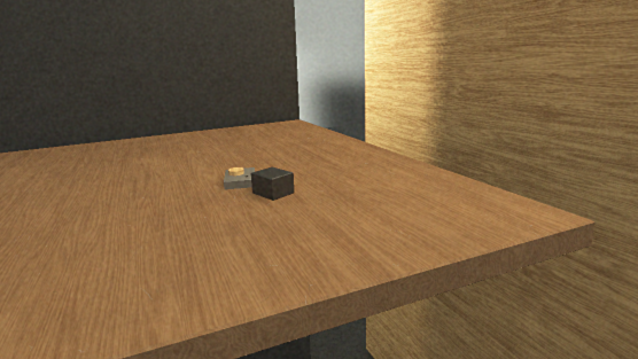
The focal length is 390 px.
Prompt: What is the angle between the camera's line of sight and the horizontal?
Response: Around 18°

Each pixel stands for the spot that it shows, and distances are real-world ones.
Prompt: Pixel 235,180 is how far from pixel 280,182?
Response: Around 3.1 in

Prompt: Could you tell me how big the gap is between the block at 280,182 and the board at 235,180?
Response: Around 0.7 in

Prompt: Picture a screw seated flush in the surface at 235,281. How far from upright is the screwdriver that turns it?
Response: Around 0°

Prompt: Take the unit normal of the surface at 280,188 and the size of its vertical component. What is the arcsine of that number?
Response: Around 0°

